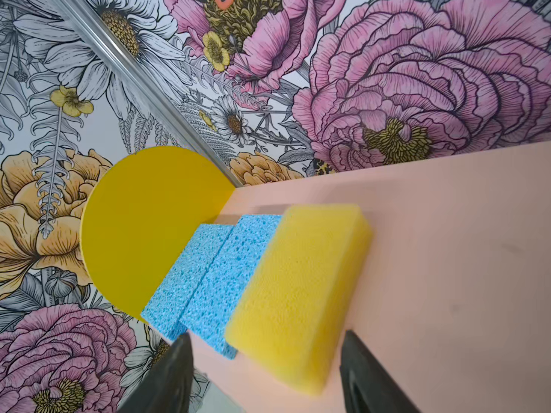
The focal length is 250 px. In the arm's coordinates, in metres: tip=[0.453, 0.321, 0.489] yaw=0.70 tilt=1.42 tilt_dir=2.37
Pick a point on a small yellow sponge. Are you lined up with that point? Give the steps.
Small yellow sponge: at (284, 327)
Where the gripper would land if lowered vertically: (342, 404)
Gap right in the picture: about -0.017 m
Gap up in the picture: about 0.033 m
Picture right, in the arm's axes = (cos(yaw), sin(yaw)) = (cos(0.70), sin(0.70)) = (0.765, 0.644)
Picture up, in the arm's axes = (-sin(yaw), cos(yaw)) = (-0.644, 0.765)
Move = gap right * picture right + gap up * picture up = -0.017 * (0.765, 0.644) + 0.033 * (-0.644, 0.765) = (-0.034, 0.014) m
Target = tip + move = (0.453, 0.321) + (-0.034, 0.014) = (0.419, 0.335) m
Length of the move = sqrt((-0.034)^2 + 0.014^2) = 0.037 m
Lined up (within 0.02 m)? 0.037 >= 0.02, so no
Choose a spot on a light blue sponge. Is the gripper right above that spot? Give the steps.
Light blue sponge: at (211, 305)
Where the gripper would land if lowered vertically: (342, 404)
Gap right in the picture: about -0.096 m
Gap up in the picture: about 0.081 m
Picture right, in the arm's axes = (cos(yaw), sin(yaw)) = (cos(0.70), sin(0.70)) = (0.765, 0.644)
Picture up, in the arm's axes = (-sin(yaw), cos(yaw)) = (-0.644, 0.765)
Move = gap right * picture right + gap up * picture up = -0.096 * (0.765, 0.644) + 0.081 * (-0.644, 0.765) = (-0.126, 0.000) m
Target = tip + move = (0.453, 0.321) + (-0.126, 0.000) = (0.327, 0.321) m
Length of the move = sqrt((-0.126)^2 + 0.000^2) = 0.126 m
Lined up (within 0.02 m)? 0.126 >= 0.02, so no
